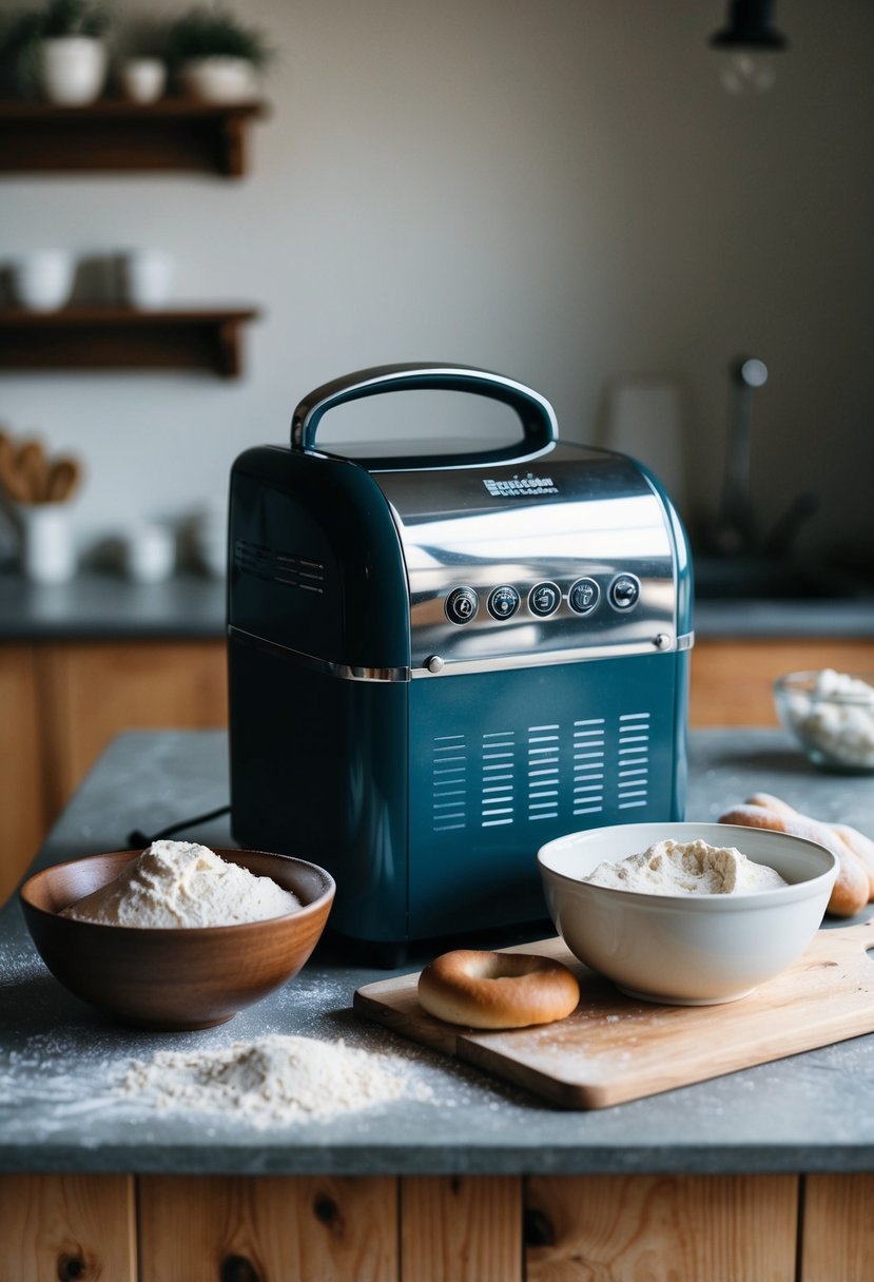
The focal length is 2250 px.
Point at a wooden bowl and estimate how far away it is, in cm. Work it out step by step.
Location: (173, 955)
Edges: (37, 948), (316, 939)
Size in pixels = √((316 - 37)² + (948 - 939)²) = 279 px
Physical size ≈ 15.7 cm
Depth = focal length · physical size / size in pixels = 2250 · 15.7 / 279 = 126.6 cm
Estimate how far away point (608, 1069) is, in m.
1.226
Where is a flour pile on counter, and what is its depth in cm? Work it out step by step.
Location: (274, 1080)
Edges: (125, 1080), (428, 1087)
Size in pixels = √((428 - 125)² + (1087 - 1080)²) = 303 px
Physical size ≈ 16.5 cm
Depth = focal length · physical size / size in pixels = 2250 · 16.5 / 303 = 122.5 cm
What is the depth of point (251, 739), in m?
1.551
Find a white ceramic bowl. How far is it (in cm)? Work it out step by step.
Location: (685, 924)
Edges: (550, 910), (821, 915)
Size in pixels = √((821 - 550)² + (915 - 910)²) = 271 px
Physical size ≈ 15.6 cm
Depth = focal length · physical size / size in pixels = 2250 · 15.6 / 271 = 129.5 cm
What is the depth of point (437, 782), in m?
1.412
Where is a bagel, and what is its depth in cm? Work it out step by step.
Location: (498, 989)
Edges: (420, 986), (578, 992)
Size in pixels = √((578 - 420)² + (992 - 986)²) = 158 px
Physical size ≈ 9.1 cm
Depth = focal length · physical size / size in pixels = 2250 · 9.1 / 158 = 129.6 cm
